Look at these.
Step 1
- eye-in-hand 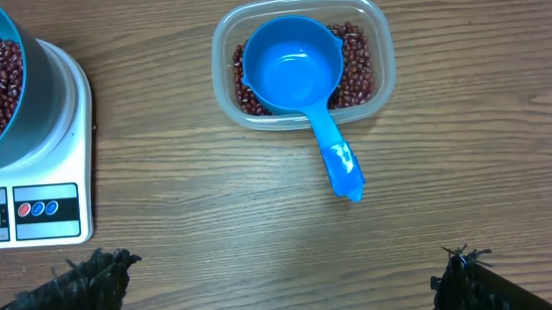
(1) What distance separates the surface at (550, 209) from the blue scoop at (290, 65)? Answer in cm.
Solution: The real-world distance between the surface at (550, 209) and the blue scoop at (290, 65) is approximately 30.7 cm.
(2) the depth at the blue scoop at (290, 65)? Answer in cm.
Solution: The blue scoop at (290, 65) lies at roughly 32.6 cm from the camera.
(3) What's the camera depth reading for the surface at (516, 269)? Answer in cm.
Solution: From the lens, the surface at (516, 269) is about 31.8 cm away.
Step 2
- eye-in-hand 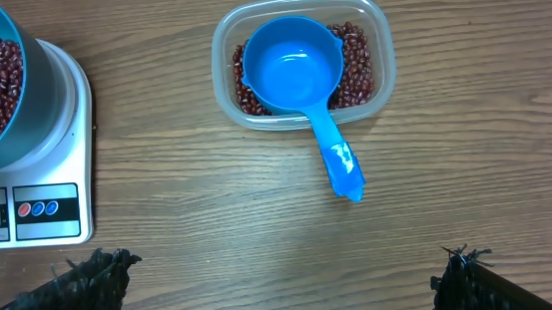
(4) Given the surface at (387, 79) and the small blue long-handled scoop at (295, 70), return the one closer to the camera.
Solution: Of the two, the surface at (387, 79) and the small blue long-handled scoop at (295, 70), the one nearest the camera is the surface at (387, 79).
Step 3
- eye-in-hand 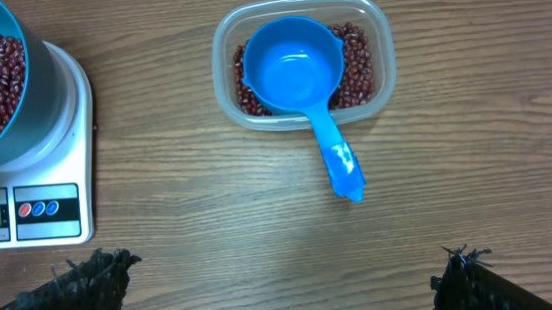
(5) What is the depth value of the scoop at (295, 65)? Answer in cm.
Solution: In camera coordinates, the scoop at (295, 65) has a depth of 32.7 cm.
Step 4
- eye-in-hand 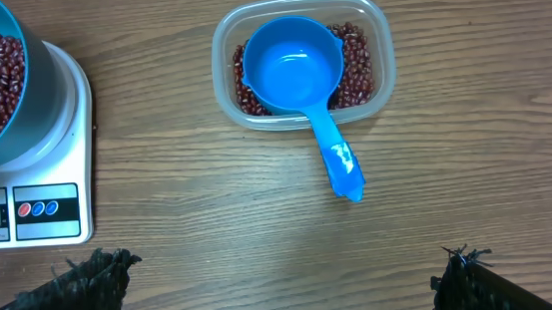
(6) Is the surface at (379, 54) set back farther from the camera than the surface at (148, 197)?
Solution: nope
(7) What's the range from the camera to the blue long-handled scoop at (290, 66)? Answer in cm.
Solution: The distance between the lens and the blue long-handled scoop at (290, 66) is 32.7 cm.
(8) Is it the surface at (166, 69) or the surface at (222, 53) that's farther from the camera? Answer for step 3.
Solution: Of the surface at (166, 69) and the surface at (222, 53), the more remote from the camera is the surface at (166, 69).
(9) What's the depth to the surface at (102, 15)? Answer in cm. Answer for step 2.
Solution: Measured from the camera, the surface at (102, 15) is 38.2 cm away.
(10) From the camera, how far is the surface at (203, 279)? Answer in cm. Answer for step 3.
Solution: As far as I can tell, the surface at (203, 279) is 33.8 cm from the camera.
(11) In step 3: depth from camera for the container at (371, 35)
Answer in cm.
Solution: The distance between the lens and the container at (371, 35) is 30.2 cm.
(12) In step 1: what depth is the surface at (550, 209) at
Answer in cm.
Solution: From the lens, the surface at (550, 209) is about 32.3 cm away.
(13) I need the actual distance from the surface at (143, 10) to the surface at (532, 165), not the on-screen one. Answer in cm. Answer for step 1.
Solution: Taking depth into account, the surface at (143, 10) and the surface at (532, 165) are 46.5 cm apart.
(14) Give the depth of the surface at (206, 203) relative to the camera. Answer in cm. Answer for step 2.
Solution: The photo places the surface at (206, 203) at a depth of 34.7 cm.
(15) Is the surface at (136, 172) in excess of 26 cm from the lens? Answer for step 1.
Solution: yep
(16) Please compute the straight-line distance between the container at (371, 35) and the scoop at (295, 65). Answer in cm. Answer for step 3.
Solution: The Euclidean distance from the container at (371, 35) to the scoop at (295, 65) measures 7.8 cm.
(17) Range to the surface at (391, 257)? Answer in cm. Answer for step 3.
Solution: Seen from the camera, the surface at (391, 257) lies at a depth of 32.8 cm.
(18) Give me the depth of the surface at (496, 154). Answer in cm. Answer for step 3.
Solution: The camera is separated from the surface at (496, 154) by 33.3 cm.
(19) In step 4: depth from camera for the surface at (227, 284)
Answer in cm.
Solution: The range from the camera to the surface at (227, 284) is 33.6 cm.
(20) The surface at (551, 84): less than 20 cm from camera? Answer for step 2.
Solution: nope
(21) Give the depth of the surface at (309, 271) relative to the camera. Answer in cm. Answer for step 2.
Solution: The estimated depth of the surface at (309, 271) from the camera is 33.2 cm.
